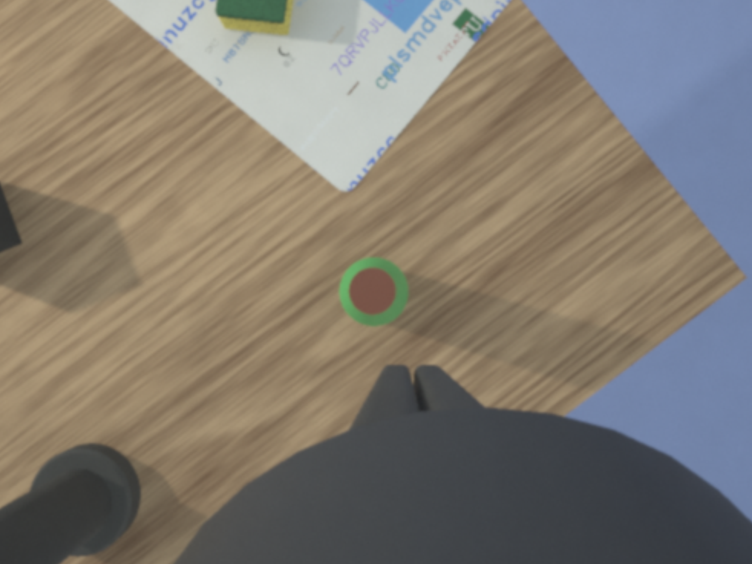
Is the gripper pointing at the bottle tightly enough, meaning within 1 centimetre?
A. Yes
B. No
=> B
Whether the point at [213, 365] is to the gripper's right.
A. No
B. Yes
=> A
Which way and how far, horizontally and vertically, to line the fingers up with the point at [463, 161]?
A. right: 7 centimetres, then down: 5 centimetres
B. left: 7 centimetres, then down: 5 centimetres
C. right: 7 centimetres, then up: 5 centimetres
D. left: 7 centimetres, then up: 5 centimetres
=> C
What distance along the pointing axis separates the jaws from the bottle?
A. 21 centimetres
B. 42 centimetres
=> A
